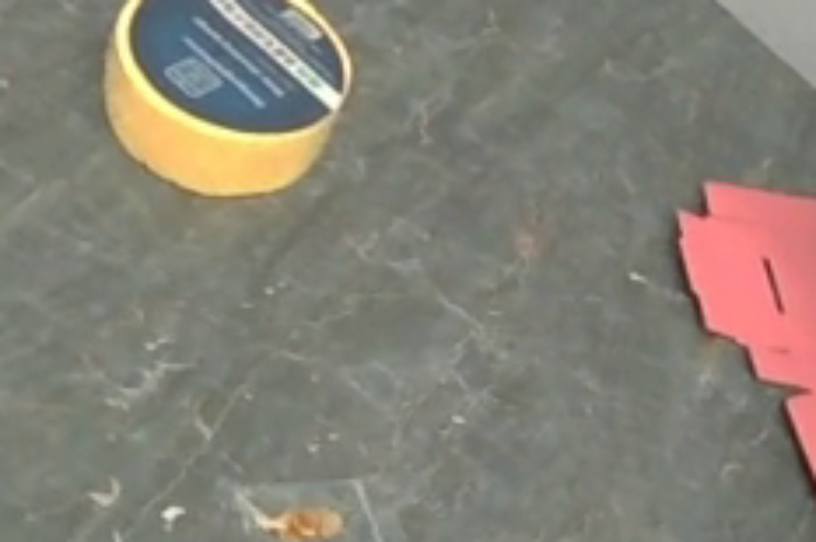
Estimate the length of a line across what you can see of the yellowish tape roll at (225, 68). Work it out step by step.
Physical size ≈ 9.7 cm
Opposite edges: (113, 39), (330, 126)
Apparent size = sqrt((330 - 113)^2 + (126 - 39)^2) = 234 px
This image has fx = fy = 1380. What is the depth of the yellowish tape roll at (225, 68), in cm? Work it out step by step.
Distance from the camera = focal length * physical size / apparent size = 1380 * 9.7 / 234 = 57.2 cm
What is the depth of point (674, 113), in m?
0.75
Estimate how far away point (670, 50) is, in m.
0.78
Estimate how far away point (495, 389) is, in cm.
58.9
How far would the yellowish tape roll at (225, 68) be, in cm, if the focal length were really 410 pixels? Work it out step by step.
Distance from the camera = focal length * physical size / apparent size = 410 * 9.7 / 234 = 17.0 cm
